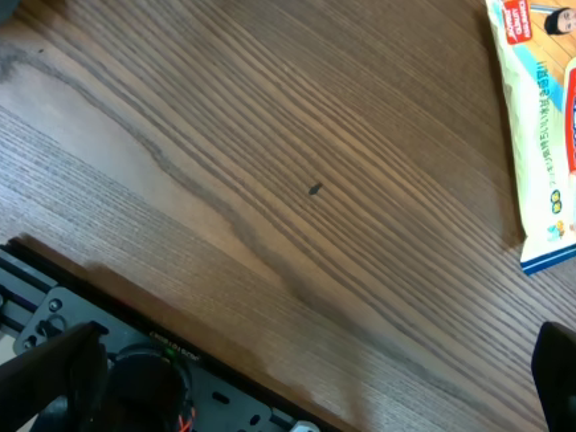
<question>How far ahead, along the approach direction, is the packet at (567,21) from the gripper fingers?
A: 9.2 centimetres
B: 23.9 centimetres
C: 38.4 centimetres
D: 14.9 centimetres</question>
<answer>B</answer>
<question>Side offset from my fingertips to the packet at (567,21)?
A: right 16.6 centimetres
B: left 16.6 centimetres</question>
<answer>A</answer>
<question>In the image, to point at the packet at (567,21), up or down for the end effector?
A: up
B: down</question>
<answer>A</answer>
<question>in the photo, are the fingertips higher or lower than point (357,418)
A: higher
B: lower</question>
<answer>A</answer>
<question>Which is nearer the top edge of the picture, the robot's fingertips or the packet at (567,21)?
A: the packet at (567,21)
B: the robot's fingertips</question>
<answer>A</answer>
